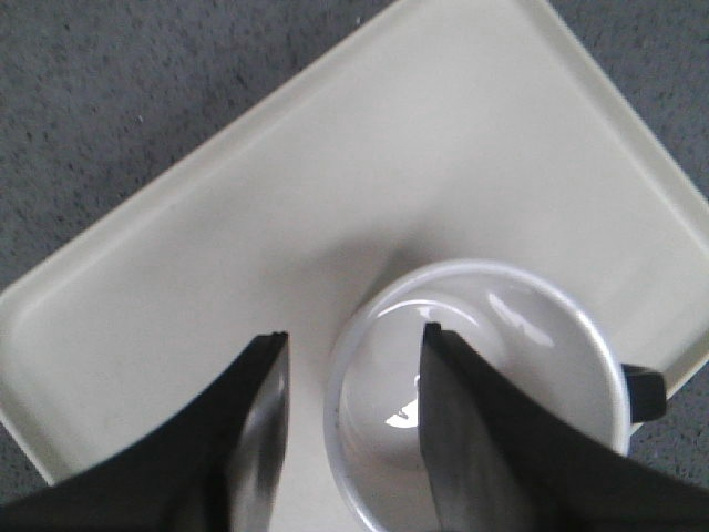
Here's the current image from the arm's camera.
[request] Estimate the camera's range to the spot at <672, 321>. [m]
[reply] 0.266 m
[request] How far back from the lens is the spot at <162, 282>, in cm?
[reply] 24.8 cm
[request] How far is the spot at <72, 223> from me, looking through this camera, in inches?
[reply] 9.8 in
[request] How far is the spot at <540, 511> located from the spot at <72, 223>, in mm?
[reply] 243 mm
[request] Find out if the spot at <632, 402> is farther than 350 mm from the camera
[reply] No
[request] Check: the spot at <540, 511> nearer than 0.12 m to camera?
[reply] Yes
